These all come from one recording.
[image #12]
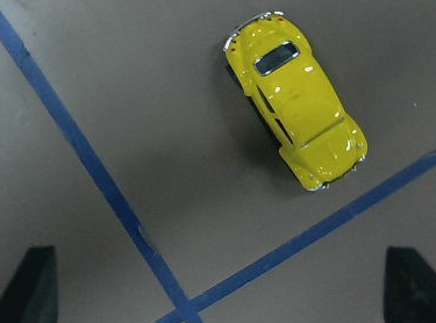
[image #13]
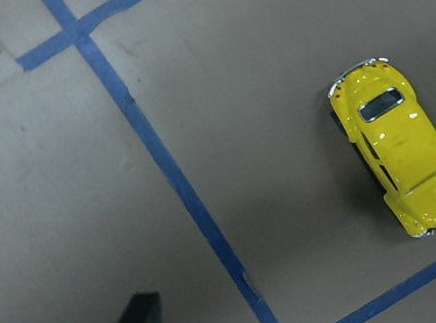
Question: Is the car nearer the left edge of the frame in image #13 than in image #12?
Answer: no

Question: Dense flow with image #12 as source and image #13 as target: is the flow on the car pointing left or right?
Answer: right

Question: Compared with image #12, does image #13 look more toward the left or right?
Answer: left

